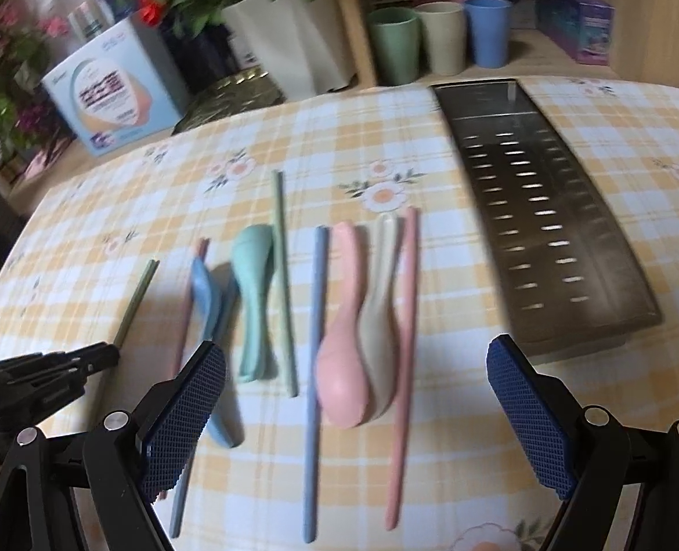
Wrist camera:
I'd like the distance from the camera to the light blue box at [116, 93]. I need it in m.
0.508m
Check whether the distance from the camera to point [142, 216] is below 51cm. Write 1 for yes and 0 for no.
1
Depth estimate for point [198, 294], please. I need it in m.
0.266m
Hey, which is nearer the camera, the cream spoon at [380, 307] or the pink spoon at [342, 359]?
the pink spoon
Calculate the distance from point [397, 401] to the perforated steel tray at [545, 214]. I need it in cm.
17.8cm
